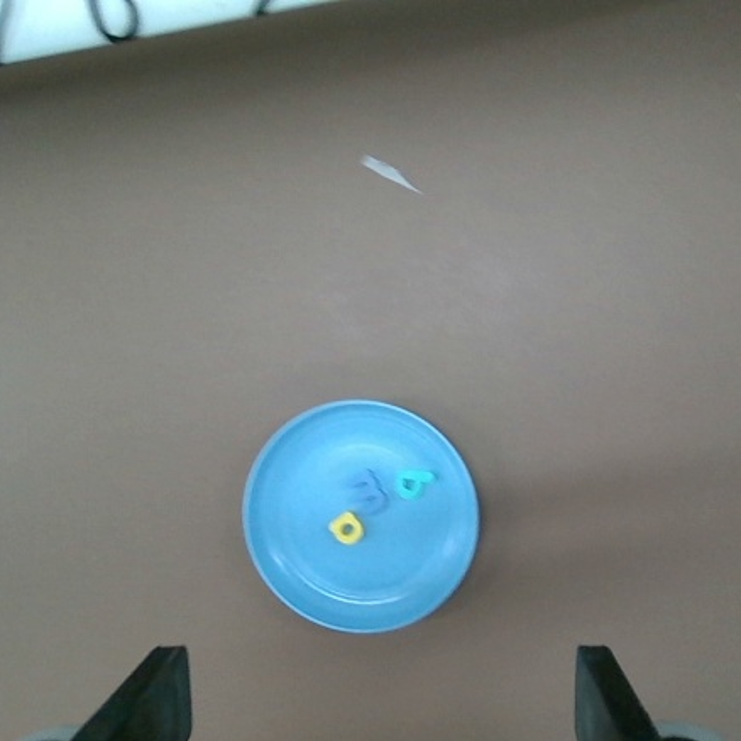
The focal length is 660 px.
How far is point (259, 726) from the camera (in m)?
0.584
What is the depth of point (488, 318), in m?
0.556
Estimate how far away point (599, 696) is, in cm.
12.7
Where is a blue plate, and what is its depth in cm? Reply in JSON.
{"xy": [362, 457], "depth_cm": 56.1}
